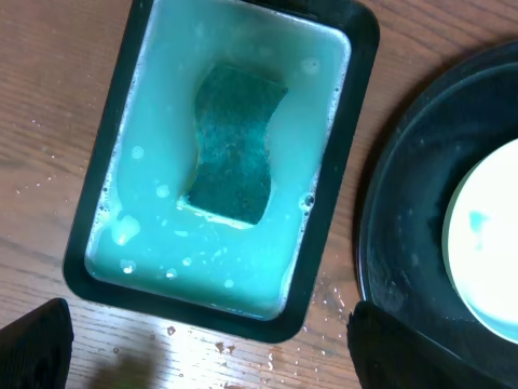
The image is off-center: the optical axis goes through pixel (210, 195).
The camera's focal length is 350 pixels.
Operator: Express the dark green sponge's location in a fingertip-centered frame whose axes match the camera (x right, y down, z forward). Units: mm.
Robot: (25, -115, 195)
